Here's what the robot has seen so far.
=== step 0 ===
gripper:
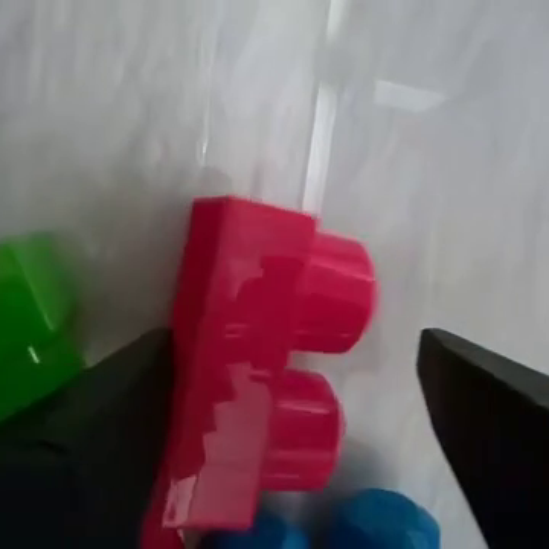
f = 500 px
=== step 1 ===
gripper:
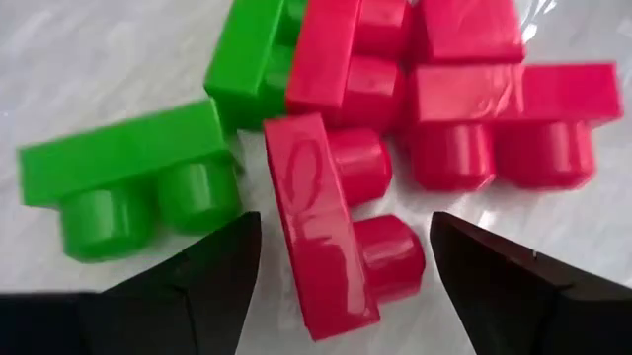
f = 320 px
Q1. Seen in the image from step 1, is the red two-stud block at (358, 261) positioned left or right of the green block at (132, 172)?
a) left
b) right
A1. b

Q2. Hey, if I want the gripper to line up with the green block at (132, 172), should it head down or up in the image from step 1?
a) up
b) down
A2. a

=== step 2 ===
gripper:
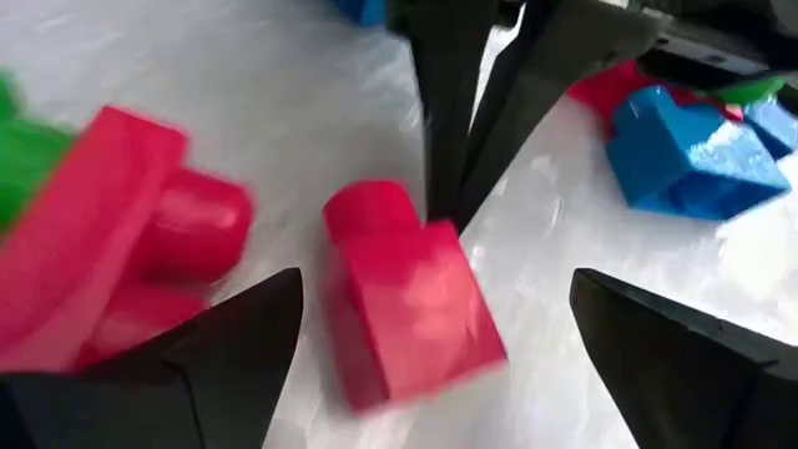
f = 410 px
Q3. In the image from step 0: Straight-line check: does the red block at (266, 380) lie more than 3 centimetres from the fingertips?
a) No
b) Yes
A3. a

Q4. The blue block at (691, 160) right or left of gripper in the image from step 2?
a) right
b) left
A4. a

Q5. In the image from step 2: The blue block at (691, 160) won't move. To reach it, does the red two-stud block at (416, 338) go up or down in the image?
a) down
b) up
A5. b

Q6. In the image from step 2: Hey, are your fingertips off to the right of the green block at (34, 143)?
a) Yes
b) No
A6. a

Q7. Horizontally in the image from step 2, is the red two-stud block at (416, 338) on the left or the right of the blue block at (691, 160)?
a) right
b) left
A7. b

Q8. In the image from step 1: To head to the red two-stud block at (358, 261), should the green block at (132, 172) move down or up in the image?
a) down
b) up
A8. a

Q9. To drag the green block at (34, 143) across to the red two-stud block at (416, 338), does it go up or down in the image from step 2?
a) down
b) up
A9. a

